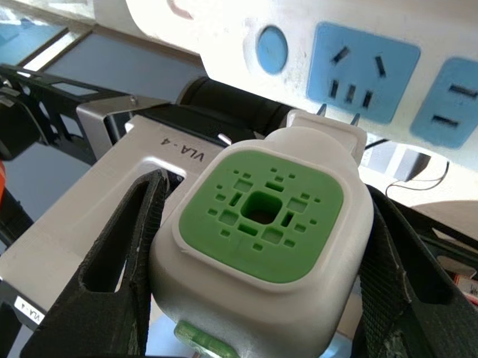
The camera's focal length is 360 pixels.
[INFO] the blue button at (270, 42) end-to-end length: 0.8 in
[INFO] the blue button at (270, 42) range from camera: 5.9 in
